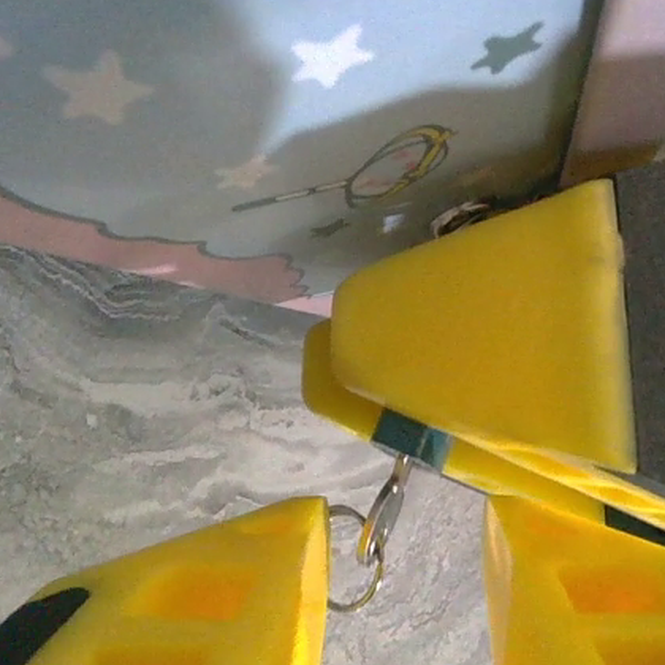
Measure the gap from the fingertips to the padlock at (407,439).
16 mm away.
